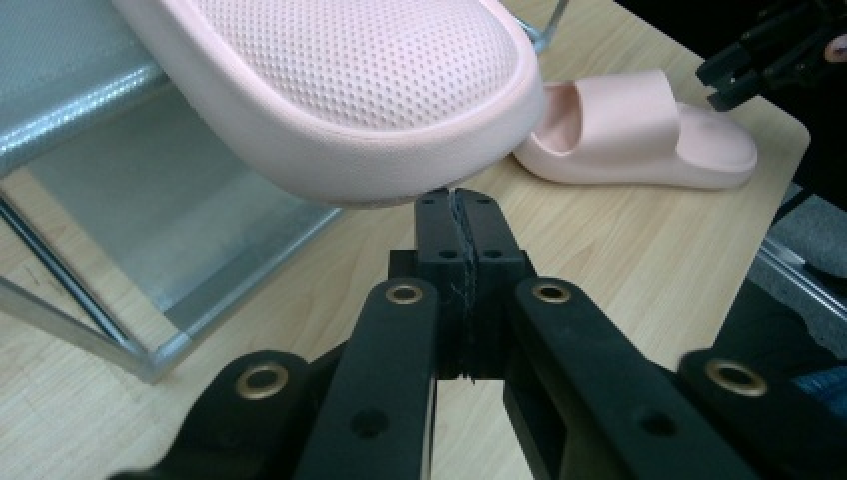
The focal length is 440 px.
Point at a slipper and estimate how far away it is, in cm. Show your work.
Location: (616, 135)
Edges: (634, 183), (638, 72)
Span in pixels = √((638 - 634)² + (183 - 72)²) = 111 px
True span ≈ 9.7 cm
Distance from the camera = focal length · true span / span in pixels = 440 · 9.7 / 111 = 38.5 cm
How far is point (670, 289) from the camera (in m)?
0.364
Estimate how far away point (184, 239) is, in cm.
31.1
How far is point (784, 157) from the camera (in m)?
0.465
